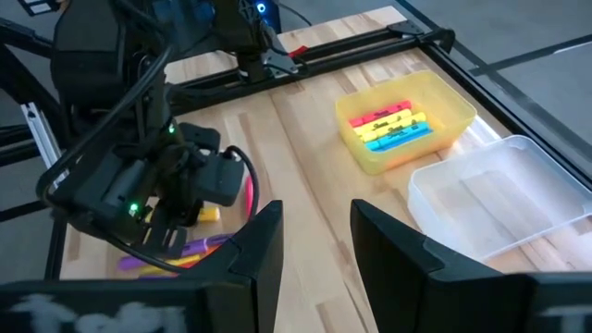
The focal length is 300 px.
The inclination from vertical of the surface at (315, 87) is 90 deg.
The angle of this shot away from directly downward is 37 deg.
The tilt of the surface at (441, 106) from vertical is 9 deg.
